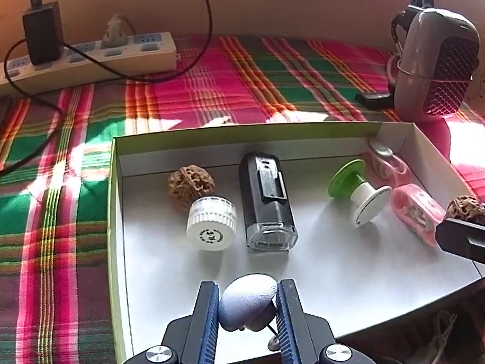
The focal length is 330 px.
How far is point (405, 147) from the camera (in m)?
0.265
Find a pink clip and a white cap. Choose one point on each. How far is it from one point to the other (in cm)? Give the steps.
Pink clip: pixel (414, 207), depth ≈ 20.7 cm
White cap: pixel (212, 223), depth ≈ 16.7 cm
Difference across the image ≈ 13.6 cm
Depth difference = 20.7 − 16.7 = 4.0 cm
Distance = √(difference across the image² + depth difference²) = √(13.6² + 4.0²) = 14.2 cm
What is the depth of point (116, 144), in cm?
19.5
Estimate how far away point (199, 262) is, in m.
0.181
